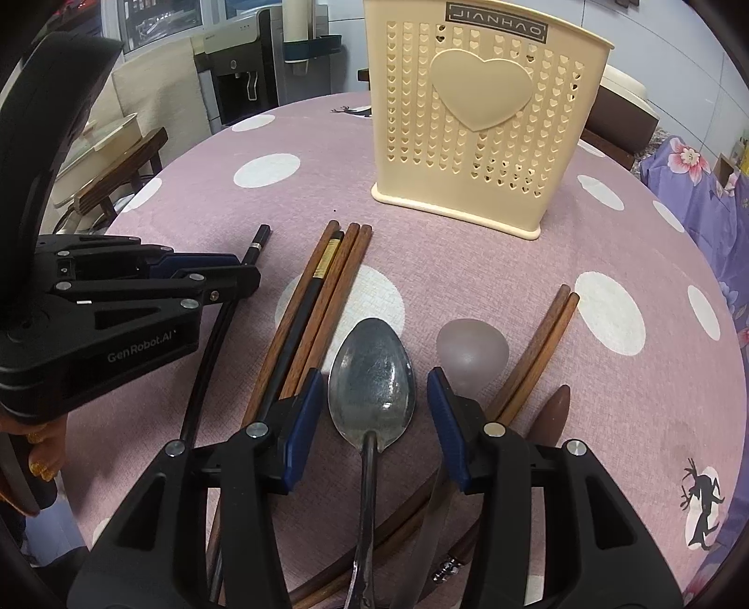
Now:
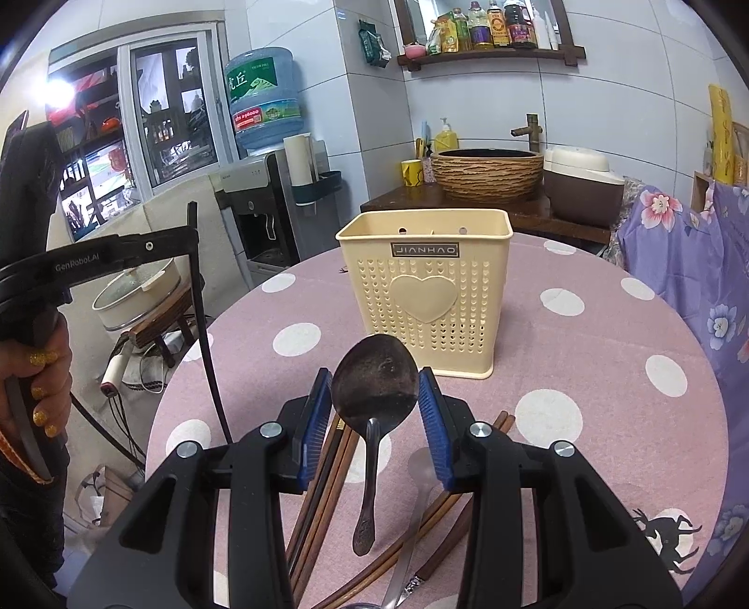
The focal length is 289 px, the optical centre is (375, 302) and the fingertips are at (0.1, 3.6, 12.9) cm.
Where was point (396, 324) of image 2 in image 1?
[425, 130]
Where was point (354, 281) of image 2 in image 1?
[374, 59]
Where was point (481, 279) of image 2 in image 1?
[568, 84]
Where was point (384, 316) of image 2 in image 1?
[408, 114]
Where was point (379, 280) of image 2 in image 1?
[415, 52]
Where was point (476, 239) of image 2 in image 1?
[572, 29]
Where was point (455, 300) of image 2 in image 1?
[526, 104]
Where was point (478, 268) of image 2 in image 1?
[567, 66]
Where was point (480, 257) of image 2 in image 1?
[574, 54]
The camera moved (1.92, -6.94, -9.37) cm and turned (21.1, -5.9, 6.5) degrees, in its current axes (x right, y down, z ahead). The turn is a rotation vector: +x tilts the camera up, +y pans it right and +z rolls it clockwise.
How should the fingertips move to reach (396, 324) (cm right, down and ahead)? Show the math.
Same point in image 1: (425, 130)
Lens distortion: too large to triangulate
Estimated depth ≈ 27.1 cm
Right of the camera = (x - centre x) · depth / focal length = (396 - 375) · 27.1 / 289 = 2.0 cm
Down from the camera = (y - centre y) · depth / focal length = (324 - 302) · 27.1 / 289 = 2.1 cm
Offset = (right, down, depth) - fingertips = (2.0, 2.1, 27.1) - (0.1, 3.6, 12.9) = (1.9, -1.5, 14.2) cm
Would closing now pinch that exact spot? no
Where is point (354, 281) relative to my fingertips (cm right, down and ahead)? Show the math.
Same point in image 1: (374, 59)
Lens distortion: too large to triangulate
Estimated depth ≈ 25.4 cm
Right of the camera = (x - centre x) · depth / focal length = (354 - 375) · 25.4 / 289 = -1.8 cm
Down from the camera = (y - centre y) · depth / focal length = (281 - 302) · 25.4 / 289 = -1.8 cm
Offset = (right, down, depth) - fingertips = (-1.8, -1.8, 25.4) - (0.1, 3.6, 12.9) = (-1.9, -5.4, 12.5) cm
Would closing now pinch that exact spot? no
